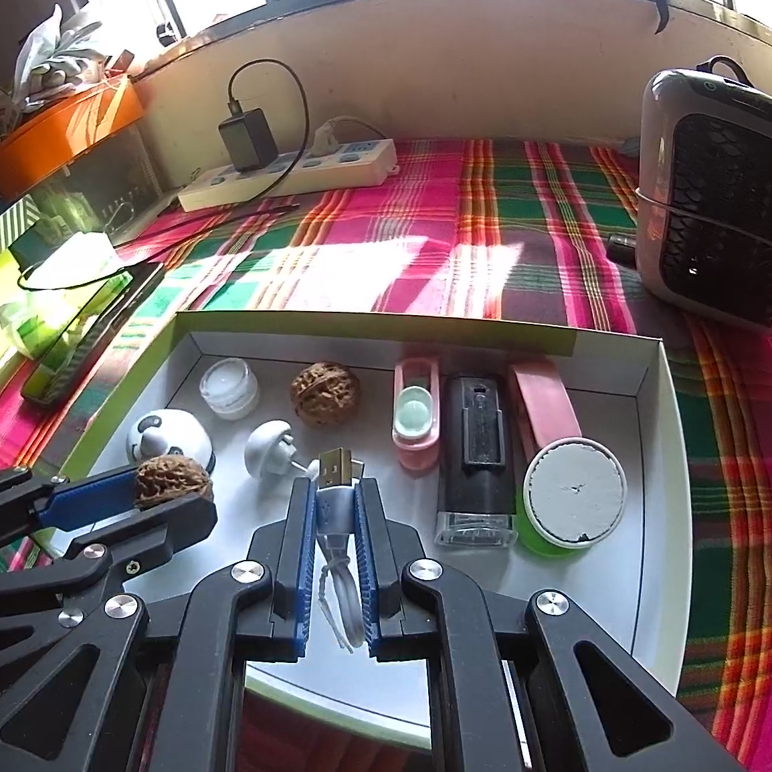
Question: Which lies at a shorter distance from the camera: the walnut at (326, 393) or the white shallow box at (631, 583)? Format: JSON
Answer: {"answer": "white shallow box"}

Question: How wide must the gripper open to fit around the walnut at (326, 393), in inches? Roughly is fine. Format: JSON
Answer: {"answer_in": 1}

